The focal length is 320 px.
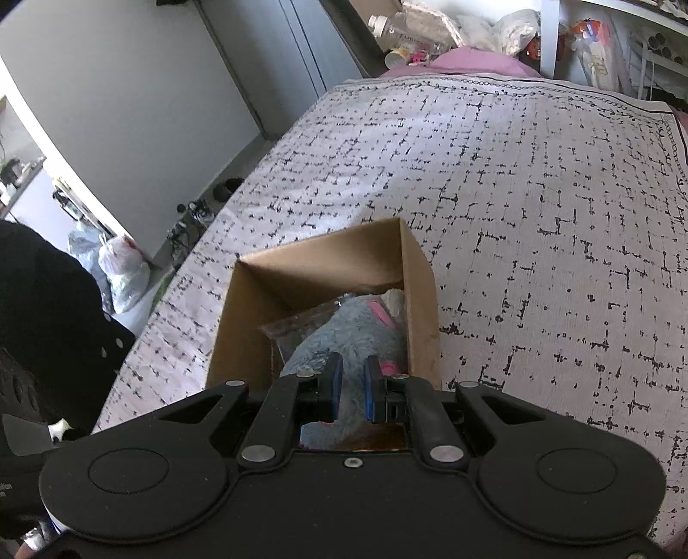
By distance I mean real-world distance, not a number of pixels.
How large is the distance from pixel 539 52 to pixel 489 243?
2.276 ft

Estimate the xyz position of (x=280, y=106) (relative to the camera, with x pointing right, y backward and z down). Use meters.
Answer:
(-0.373, -1.420, -0.895)

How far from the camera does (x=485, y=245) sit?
0.30m

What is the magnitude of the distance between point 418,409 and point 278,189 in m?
0.45

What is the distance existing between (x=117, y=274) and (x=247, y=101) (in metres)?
1.10

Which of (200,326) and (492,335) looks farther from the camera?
(200,326)

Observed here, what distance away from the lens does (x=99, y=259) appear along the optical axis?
1050mm

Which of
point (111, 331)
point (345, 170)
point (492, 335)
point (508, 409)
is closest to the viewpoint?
point (508, 409)

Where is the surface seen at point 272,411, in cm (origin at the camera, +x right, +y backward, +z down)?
(-2.0, -7.2, 3.1)

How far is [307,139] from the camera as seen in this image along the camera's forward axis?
52.6cm

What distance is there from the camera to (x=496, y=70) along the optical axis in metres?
0.54

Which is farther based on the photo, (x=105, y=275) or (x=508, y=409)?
(x=105, y=275)

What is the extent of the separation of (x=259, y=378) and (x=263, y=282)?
89 millimetres

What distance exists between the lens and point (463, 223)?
0.32m

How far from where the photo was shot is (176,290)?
0.40m

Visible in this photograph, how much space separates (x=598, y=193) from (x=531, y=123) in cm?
17.7

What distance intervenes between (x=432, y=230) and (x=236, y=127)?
5.064ft

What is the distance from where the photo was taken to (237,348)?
24.7cm

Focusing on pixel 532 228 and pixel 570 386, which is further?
pixel 532 228

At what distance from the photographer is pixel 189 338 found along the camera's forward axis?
0.36 m

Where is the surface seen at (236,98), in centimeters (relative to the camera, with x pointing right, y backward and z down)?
(-61.5, -140.2, -97.1)

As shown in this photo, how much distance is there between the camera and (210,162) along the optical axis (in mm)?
1396

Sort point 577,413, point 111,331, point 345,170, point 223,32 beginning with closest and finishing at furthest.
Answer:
point 577,413
point 345,170
point 111,331
point 223,32
